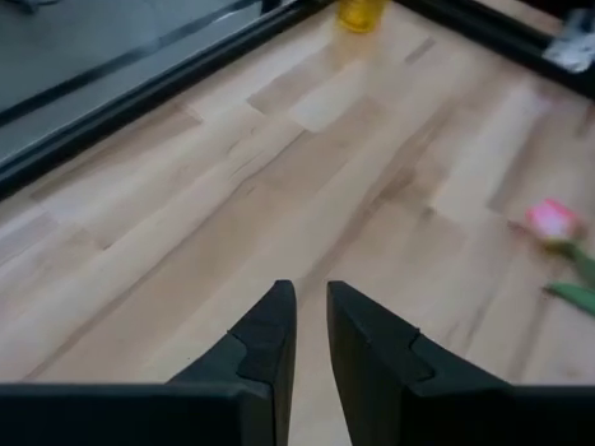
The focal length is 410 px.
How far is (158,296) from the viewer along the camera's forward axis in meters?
0.302

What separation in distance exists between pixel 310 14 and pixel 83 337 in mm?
486

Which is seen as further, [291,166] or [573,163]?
[573,163]

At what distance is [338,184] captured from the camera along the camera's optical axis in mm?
397

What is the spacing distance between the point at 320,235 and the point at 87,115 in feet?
0.792

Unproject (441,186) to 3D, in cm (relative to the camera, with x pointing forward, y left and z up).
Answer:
(41.9, -14.3, 3.6)

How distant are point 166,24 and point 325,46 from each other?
168.4cm

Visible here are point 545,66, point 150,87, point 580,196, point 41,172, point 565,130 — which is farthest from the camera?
point 545,66

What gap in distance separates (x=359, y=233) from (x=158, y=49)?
5.763ft

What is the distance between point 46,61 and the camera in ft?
5.354

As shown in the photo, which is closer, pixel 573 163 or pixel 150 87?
pixel 150 87

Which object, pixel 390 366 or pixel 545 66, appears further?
pixel 545 66

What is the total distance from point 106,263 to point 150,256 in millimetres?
33

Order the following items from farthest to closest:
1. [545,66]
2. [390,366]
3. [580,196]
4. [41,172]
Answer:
1. [545,66]
2. [580,196]
3. [41,172]
4. [390,366]

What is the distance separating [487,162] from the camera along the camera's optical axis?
451 mm

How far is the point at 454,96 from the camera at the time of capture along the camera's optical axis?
0.510 metres

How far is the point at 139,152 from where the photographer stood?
37.6 cm

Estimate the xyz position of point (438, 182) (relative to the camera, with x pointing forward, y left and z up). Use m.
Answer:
(0.421, -0.141, 0.040)

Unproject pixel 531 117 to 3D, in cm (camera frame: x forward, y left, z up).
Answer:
(51.2, -28.3, 12.7)

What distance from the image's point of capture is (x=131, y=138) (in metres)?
0.385

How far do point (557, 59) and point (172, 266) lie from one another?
560 mm

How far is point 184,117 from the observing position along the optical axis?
41.1 centimetres

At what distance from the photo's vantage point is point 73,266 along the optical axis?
0.992 ft
